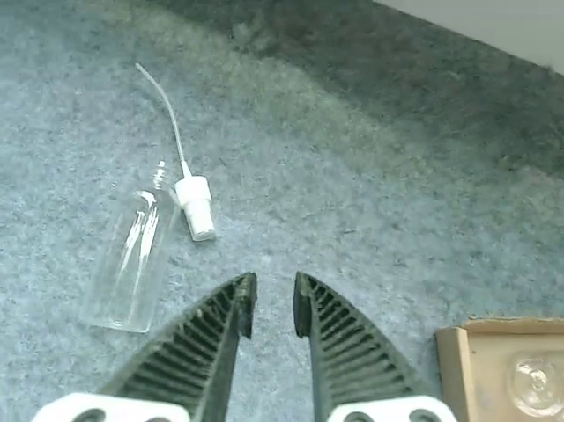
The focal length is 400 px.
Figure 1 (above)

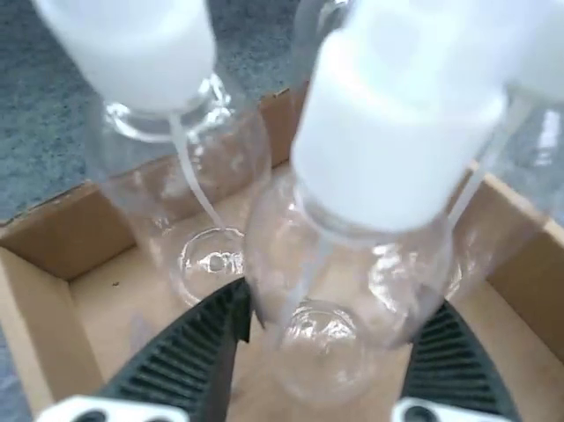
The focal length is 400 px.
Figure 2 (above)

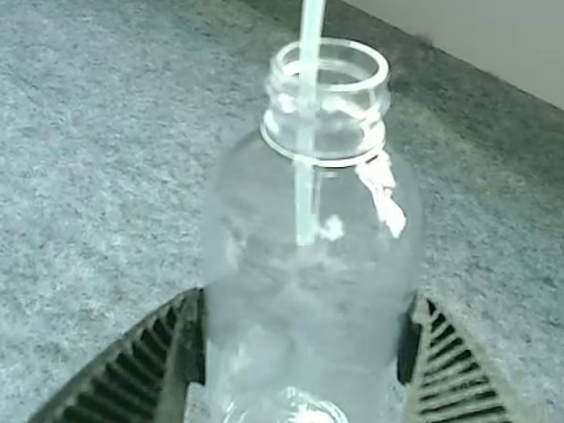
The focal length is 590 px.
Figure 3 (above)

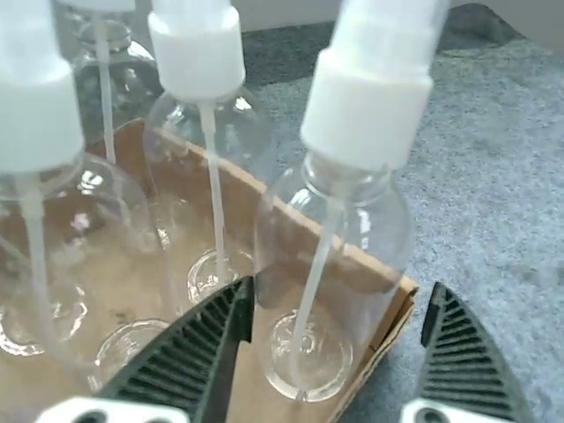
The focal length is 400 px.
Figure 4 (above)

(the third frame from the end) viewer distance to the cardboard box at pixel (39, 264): 5.6 inches
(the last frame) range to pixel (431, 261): 7.9 inches
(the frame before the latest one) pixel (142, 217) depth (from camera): 11.1 inches
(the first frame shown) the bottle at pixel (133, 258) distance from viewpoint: 10.9 inches
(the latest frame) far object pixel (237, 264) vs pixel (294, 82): pixel (294, 82)
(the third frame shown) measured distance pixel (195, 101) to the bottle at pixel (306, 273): 10.9 inches
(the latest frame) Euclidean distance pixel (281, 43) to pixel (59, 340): 11.6 inches
